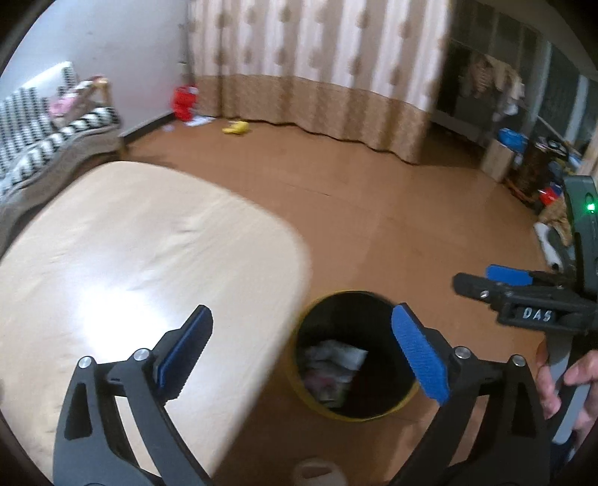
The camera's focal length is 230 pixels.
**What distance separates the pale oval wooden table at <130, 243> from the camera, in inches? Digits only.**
8.3

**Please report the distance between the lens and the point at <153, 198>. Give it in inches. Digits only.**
10.5

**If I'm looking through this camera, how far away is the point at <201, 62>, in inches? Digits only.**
55.2

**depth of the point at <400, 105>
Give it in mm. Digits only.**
1218

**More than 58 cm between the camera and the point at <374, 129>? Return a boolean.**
true

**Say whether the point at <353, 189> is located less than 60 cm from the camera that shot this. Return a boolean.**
false

